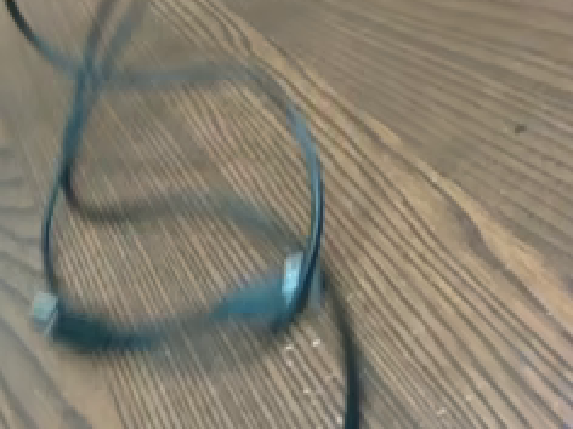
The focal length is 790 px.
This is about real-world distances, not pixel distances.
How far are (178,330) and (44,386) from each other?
0.201 ft

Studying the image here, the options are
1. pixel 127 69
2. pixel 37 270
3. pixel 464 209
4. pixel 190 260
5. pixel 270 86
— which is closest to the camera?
pixel 464 209

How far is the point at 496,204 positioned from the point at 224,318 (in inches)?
4.62

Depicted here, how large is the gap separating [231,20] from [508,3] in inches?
6.51

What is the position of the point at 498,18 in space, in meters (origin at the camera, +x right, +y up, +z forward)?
(0.106, 0.100, 0.401)

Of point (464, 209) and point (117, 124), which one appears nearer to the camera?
point (464, 209)

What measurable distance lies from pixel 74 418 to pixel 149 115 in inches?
7.33

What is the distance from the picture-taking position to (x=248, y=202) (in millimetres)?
367

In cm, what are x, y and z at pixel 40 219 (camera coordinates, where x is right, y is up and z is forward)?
(-13.0, -0.3, 40.8)

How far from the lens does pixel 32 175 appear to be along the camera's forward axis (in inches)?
17.19

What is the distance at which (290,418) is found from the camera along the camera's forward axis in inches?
11.32

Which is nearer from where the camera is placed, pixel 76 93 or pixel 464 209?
pixel 464 209

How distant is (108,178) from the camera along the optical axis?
1.353 ft

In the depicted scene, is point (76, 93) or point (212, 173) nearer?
point (212, 173)

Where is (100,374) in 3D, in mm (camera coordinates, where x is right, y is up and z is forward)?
(-77, -65, 327)

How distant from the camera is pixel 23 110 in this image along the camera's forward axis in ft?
1.612

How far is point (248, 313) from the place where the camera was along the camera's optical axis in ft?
1.062

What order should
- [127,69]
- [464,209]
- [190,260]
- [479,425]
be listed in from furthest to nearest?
[127,69] > [190,260] > [464,209] > [479,425]

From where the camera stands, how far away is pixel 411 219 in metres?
0.331

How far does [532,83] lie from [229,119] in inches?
5.90

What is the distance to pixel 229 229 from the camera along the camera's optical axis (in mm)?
359

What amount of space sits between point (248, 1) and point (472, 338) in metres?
0.285

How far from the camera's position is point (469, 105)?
1.199 ft
